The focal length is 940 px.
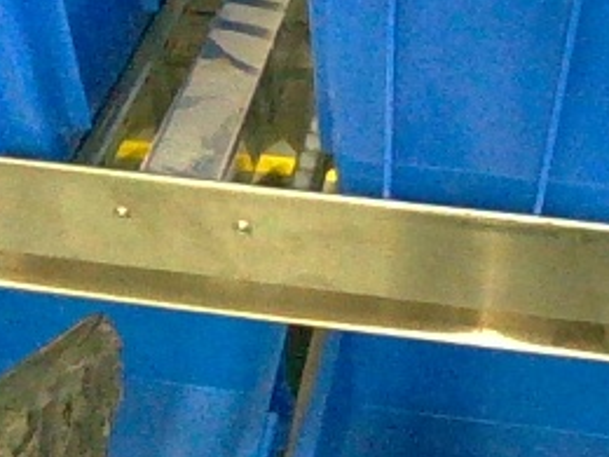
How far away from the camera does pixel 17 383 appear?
91 millimetres

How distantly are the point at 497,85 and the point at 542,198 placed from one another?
0.06 metres

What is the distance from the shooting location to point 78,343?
9.8cm

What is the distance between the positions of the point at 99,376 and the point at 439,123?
30.1cm

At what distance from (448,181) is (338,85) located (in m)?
0.07

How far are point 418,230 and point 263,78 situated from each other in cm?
15.8

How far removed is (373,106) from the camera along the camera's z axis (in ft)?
1.26

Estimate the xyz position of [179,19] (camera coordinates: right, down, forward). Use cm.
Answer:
(-7.0, -11.8, 53.3)

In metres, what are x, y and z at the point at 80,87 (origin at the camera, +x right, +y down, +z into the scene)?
(-0.103, -0.066, 0.447)

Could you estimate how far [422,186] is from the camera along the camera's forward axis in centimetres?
41.5

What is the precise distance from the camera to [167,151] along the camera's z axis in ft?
1.50

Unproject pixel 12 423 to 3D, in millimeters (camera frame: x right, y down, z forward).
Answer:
(-25, 17, 86)

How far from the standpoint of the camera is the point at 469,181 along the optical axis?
1.328ft

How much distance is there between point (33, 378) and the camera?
9.1 centimetres

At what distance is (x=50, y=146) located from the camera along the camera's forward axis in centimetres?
44.5

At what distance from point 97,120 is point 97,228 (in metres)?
0.08

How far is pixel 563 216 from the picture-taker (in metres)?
0.41
